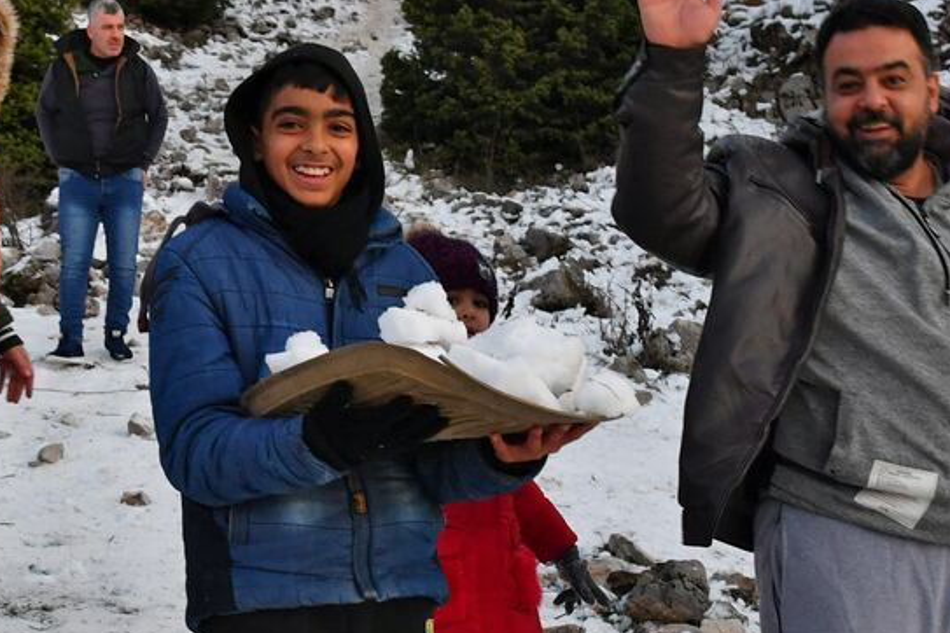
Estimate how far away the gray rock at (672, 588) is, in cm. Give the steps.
Opposite edges: (623, 601), (711, 601)
True size: about 36.6 cm
Size in the image = 711 - 623 = 88 px
Focal length: about 1250 px
Distance from the camera = focal length * true size / size in the image = 1250 * 36.6 / 88 = 519.9 cm
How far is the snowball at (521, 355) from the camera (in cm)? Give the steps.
Opposite edges: (491, 325), (579, 384)
True size: about 16.6 cm
Size in the image = sqrt((579 - 491)^2 + (384 - 325)^2) = 106 px
Distance from the camera = focal length * true size / size in the image = 1250 * 16.6 / 106 = 195.8 cm
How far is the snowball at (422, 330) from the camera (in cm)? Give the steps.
Opposite edges: (378, 333), (467, 334)
True size: about 14.0 cm
Size in the image = sqrt((467 - 378)^2 + (334 - 333)^2) = 89 px
Distance from the camera = focal length * true size / size in the image = 1250 * 14.0 / 89 = 196.6 cm
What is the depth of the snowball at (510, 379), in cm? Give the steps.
Opposite edges: (450, 349), (560, 406)
True size: about 18.1 cm
Size in the image = sqrt((560 - 450)^2 + (406 - 349)^2) = 124 px
Distance from the camera = focal length * true size / size in the image = 1250 * 18.1 / 124 = 182.5 cm
